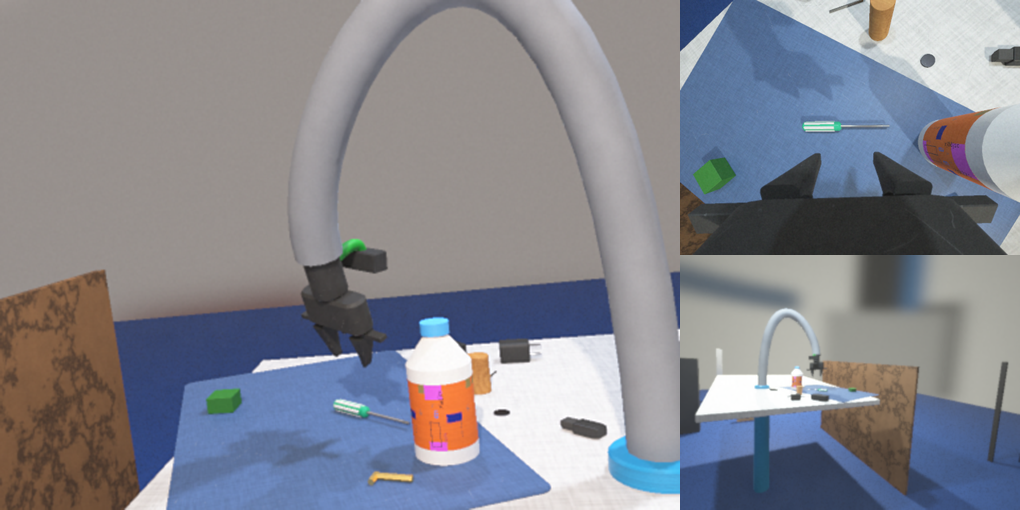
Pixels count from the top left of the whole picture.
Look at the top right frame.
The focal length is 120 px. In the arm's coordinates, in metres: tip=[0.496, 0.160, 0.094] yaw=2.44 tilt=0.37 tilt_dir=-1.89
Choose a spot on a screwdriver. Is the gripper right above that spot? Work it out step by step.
Screwdriver: pixel (833, 126)
Going straight down, the gripper lands at: (855, 147)
Gap right in the picture ≈ -0.031 m
Gap up in the picture ≈ 0.032 m
Picture right, in the arm's axes = (cos(yaw), sin(yaw)) = (cos(2.44), sin(2.44)) = (-0.764, 0.645)
Picture up, in the arm's axes = (-sin(yaw), cos(yaw)) = (-0.645, -0.764)
Move = gap right · picture right + gap up · picture up = -0.031 · (-0.764, 0.645) + 0.032 · (-0.645, -0.764) = (0.003, -0.044) m
Target = tip + move = (0.496, 0.160) + (0.003, -0.044) = (0.499, 0.116) m
Length of the move = √(0.003² + (-0.044)²) = 0.044 m
Lined up (within 0.02 m)? 0.044 ≥ 0.02, so no
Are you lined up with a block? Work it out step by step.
Block: pixel (713, 175)
Going straight down, the gripper lands at: (855, 147)
Gap right in the picture ≈ -0.219 m
Gap up in the picture ≈ -0.040 m
Picture right, in the arm's axes = (cos(yaw), sin(yaw)) = (cos(2.44), sin(2.44)) = (-0.764, 0.645)
Picture up, in the arm's axes = (-sin(yaw), cos(yaw)) = (-0.645, -0.764)
Move = gap right · picture right + gap up · picture up = -0.219 · (-0.764, 0.645) + (-0.040) · (-0.645, -0.764) = (0.193, -0.111) m
Target = tip + move = (0.496, 0.160) + (0.193, -0.111) = (0.689, 0.049) m
Length of the move = √(0.193² + (-0.111)²) = 0.223 m
Lined up (within 0.02 m)? 0.223 ≥ 0.02, so no
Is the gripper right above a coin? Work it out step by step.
Coin: pixel (927, 60)
Going straight down, the gripper lands at: (855, 147)
Gap right in the picture ≈ 0.113 m
Gap up in the picture ≈ 0.130 m
Picture right, in the arm's axes = (cos(yaw), sin(yaw)) = (cos(2.44), sin(2.44)) = (-0.764, 0.645)
Picture up, in the arm's axes = (-sin(yaw), cos(yaw)) = (-0.645, -0.764)
Move = gap right · picture right + gap up · picture up = 0.113 · (-0.764, 0.645) + 0.130 · (-0.645, -0.764) = (-0.170, -0.026) m
Target = tip + move = (0.496, 0.160) + (-0.170, -0.026) = (0.326, 0.134) m
Length of the move = √((-0.170)² + (-0.026)²) = 0.172 m
Lined up (within 0.02 m)? 0.172 ≥ 0.02, so no
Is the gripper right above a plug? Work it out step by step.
Plug: pixel (1007, 55)
Going straight down, the gripper lands at: (855, 147)
Gap right in the picture ≈ 0.208 m
Gap up in the picture ≈ 0.122 m
Picture right, in the arm's axes = (cos(yaw), sin(yaw)) = (cos(2.44), sin(2.44)) = (-0.764, 0.645)
Picture up, in the arm's axes = (-sin(yaw), cos(yaw)) = (-0.645, -0.764)
Move = gap right · picture right + gap up · picture up = 0.208 · (-0.764, 0.645) + 0.122 · (-0.645, -0.764) = (-0.238, 0.041) m
Target = tip + move = (0.496, 0.160) + (-0.238, 0.041) = (0.258, 0.201) m
Length of the move = √((-0.238)² + 0.041²) = 0.242 m
Lined up (within 0.02 m)? 0.242 ≥ 0.02, so no
